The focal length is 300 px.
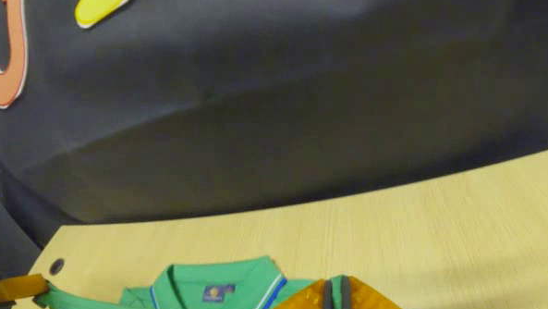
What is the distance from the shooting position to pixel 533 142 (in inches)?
10.82

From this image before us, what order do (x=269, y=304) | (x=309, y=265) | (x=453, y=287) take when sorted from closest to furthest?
(x=453, y=287) → (x=269, y=304) → (x=309, y=265)

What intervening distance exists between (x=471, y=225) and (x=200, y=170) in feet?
1.069

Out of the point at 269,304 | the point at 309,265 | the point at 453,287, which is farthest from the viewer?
the point at 309,265

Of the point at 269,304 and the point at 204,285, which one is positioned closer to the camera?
the point at 269,304

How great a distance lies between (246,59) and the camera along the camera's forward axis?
0.909ft

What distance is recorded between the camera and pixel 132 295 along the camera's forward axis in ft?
1.026

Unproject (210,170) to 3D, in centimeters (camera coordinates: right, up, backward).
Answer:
(-8.2, -2.3, -37.4)

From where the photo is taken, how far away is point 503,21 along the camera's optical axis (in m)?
0.200

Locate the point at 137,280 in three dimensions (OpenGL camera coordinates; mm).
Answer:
(-198, -191, -343)

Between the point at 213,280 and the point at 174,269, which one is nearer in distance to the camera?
the point at 213,280

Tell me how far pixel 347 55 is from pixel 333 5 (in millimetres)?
56

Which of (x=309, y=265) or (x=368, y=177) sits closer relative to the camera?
(x=309, y=265)

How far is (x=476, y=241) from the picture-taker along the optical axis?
8.63 inches

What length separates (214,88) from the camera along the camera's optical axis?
301 millimetres

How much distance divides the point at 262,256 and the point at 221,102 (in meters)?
0.191

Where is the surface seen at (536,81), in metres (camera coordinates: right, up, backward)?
(0.290, 0.097, -0.227)

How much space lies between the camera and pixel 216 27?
263 millimetres

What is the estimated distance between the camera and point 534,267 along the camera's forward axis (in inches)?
6.40

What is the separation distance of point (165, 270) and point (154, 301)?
0.049 metres

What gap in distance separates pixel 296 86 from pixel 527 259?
0.958 feet

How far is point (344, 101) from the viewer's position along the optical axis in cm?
28.8

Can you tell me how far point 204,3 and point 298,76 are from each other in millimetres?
130
